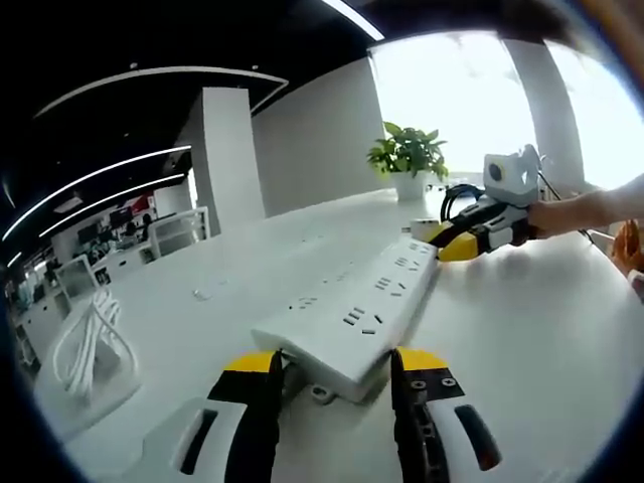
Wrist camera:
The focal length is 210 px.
Input: Which lies at the greater depth: the spot at pixel x=496, y=281 or the spot at pixel x=480, y=102?
Output: spot at pixel x=480, y=102
Input: Find the distance between the spot at pixel x=408, y=157 and the camera. I need it in metres. Roughly is fine. Leave out the unit.
Output: 0.8
Input: Tell me how far into the scene the spot at pixel x=310, y=98 sits, measured from the camera. I need it in metres. Roughly is fine. Leave out the unit.
Output: 2.3
